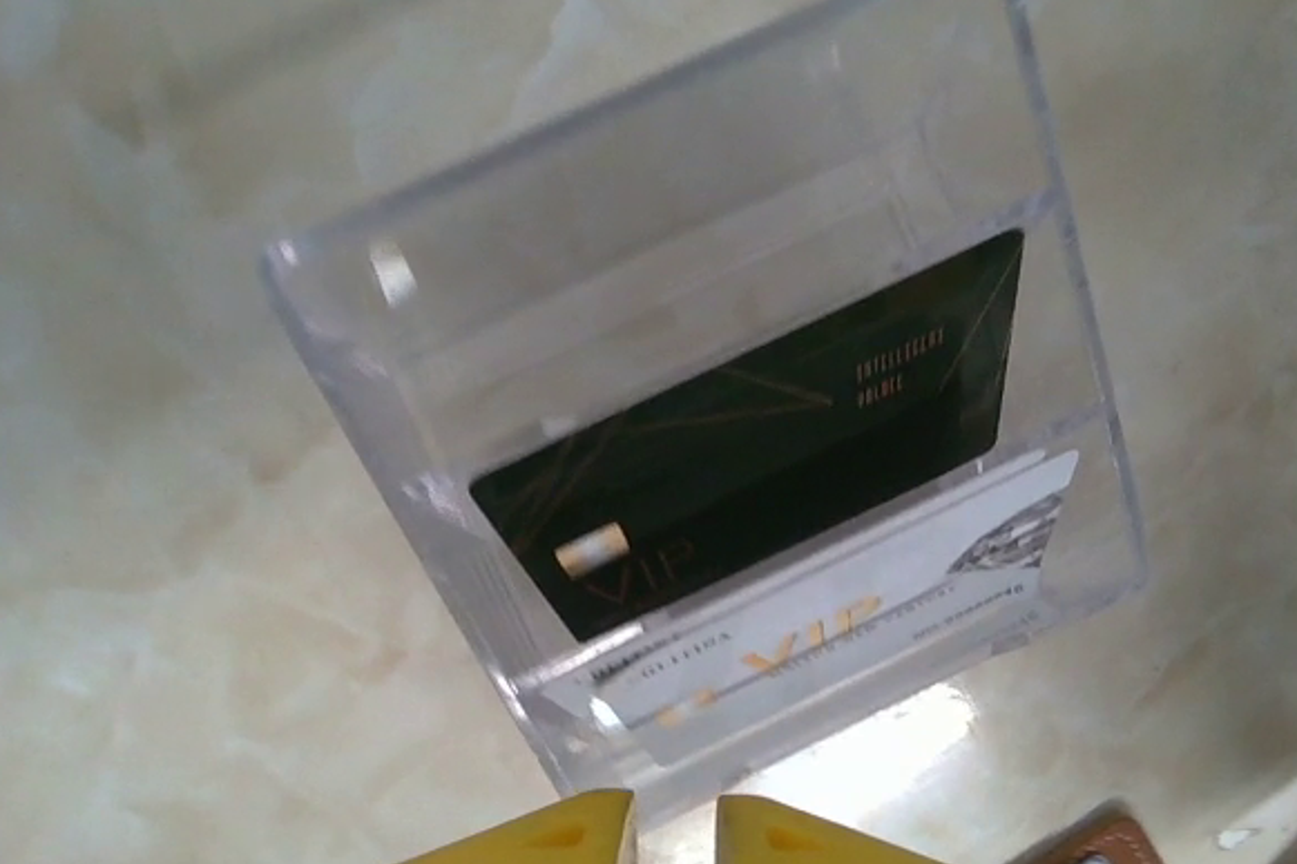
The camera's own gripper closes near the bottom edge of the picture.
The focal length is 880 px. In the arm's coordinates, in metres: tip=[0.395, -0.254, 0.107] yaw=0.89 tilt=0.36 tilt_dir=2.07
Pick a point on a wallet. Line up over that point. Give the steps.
Wallet: pixel (1099, 851)
Where the gripper would land: (615, 627)
Gap right in the picture ~ 0.112 m
Gap up in the picture ~ -0.055 m
Picture right, in the arm's axes = (cos(yaw), sin(yaw)) = (cos(0.89), sin(0.89)) = (0.629, 0.777)
Picture up, in the arm's axes = (-sin(yaw), cos(yaw)) = (-0.777, 0.629)
Move = gap right * picture right + gap up * picture up = 0.112 * (0.629, 0.777) + (-0.055) * (-0.777, 0.629) = (0.113, 0.052) m
Target = tip + move = (0.395, -0.254) + (0.113, 0.052) = (0.508, -0.202) m
Distance to move = sqrt(0.113**2 + 0.052**2) = 0.124 m
Lined up before the move (within 0.02 m)? 0.124 >= 0.02, so no
